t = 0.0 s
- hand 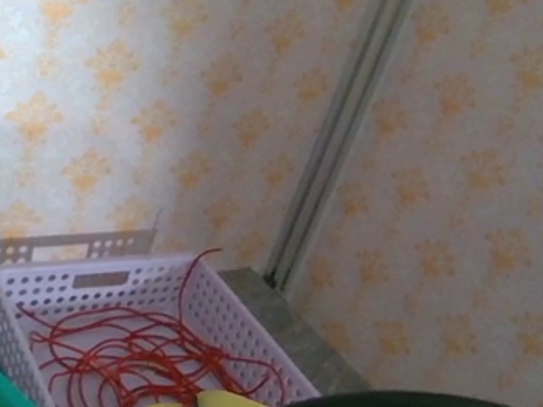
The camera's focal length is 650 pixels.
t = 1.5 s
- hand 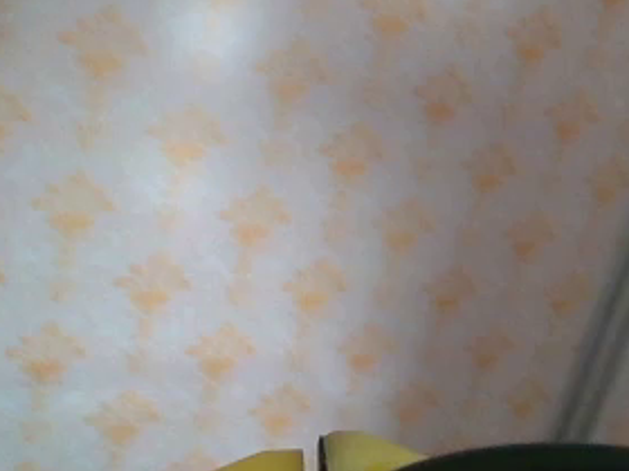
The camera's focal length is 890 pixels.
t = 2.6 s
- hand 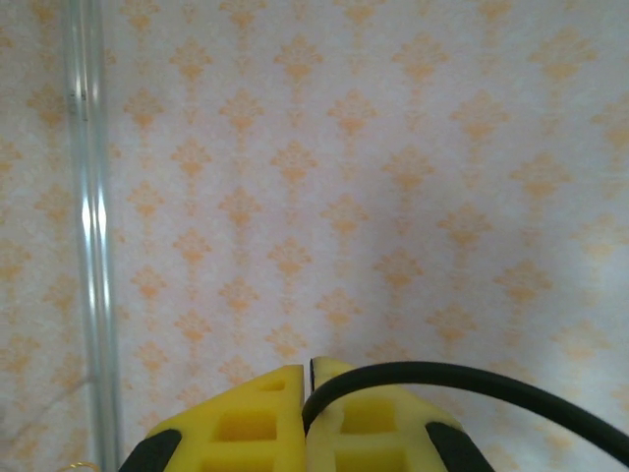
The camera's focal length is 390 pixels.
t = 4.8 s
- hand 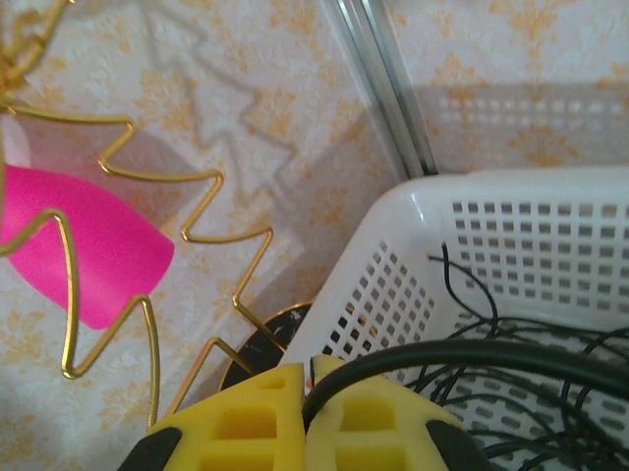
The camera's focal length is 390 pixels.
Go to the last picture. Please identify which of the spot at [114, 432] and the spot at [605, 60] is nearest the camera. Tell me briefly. The spot at [605, 60], by the look of it.
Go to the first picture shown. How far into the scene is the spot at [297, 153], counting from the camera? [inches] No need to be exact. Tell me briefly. 35 inches from the camera.
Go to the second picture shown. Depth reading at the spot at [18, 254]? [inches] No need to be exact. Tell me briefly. Looks like 25 inches.
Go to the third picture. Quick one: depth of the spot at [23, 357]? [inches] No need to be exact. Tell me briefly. That's 19 inches.
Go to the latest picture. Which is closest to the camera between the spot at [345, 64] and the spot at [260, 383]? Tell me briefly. The spot at [260, 383], it seems.
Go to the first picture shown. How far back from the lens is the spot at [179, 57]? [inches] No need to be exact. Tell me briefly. Close to 27 inches.
